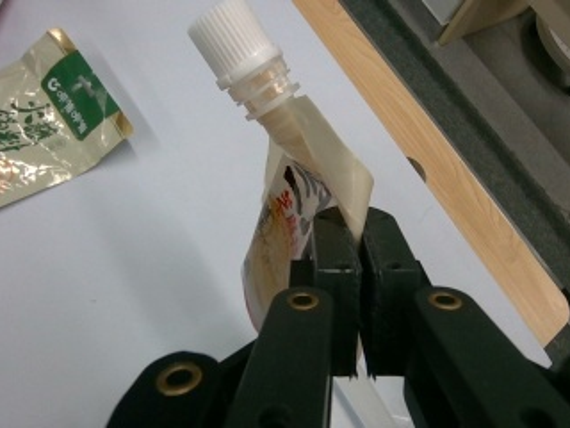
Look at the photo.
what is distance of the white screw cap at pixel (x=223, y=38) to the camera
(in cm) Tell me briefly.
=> Close to 9.5cm.
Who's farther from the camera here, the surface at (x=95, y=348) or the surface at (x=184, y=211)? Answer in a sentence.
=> It would be the surface at (x=184, y=211).
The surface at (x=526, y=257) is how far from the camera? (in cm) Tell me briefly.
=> Around 44.9cm.
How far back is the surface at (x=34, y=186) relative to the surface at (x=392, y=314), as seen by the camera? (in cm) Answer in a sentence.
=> The surface at (x=34, y=186) sits 27.0cm further back.
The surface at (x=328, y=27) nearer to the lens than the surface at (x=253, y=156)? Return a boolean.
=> False
